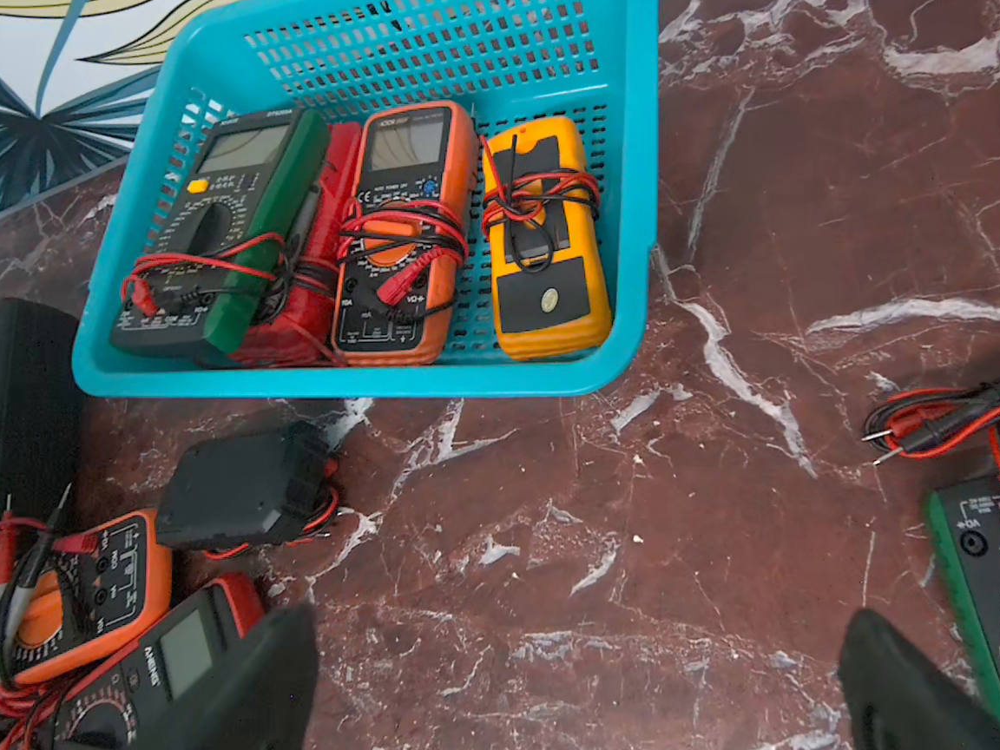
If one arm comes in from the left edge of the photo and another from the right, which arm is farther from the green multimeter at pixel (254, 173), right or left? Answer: Right
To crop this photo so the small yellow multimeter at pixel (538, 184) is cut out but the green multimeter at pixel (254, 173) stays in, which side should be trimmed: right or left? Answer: Right
